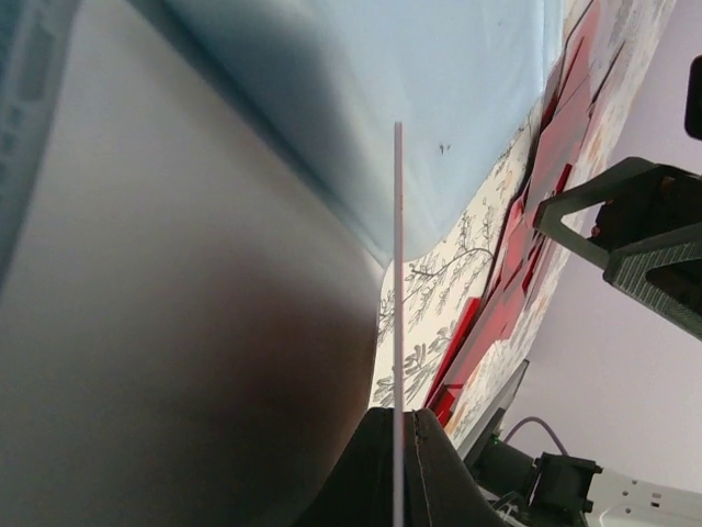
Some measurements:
(1) Estimate the distance from the camera to the spot at [449, 369].
Solution: 25.6 centimetres from the camera.
(2) Estimate the distance from the camera to the spot at [213, 423].
Solution: 9.2 centimetres from the camera.
(3) Estimate the distance from the camera to the spot at [630, 36].
Solution: 36.6 centimetres from the camera.
(4) Estimate the distance from the camera to the spot at [382, 391].
Solution: 17.1 centimetres from the camera.
(5) Estimate the distance from the camera to the spot at [656, 400].
Solution: 74.3 centimetres from the camera.
(6) Estimate the distance from the camera to the spot at [659, 248].
Solution: 18.4 centimetres from the camera.
(7) Say how far the spot at [533, 181] is from the spot at [630, 36].
Solution: Somewhere around 22.9 centimetres.
(8) I'm checking: the spot at [533, 181] further than 40 centimetres from the camera?
Solution: no
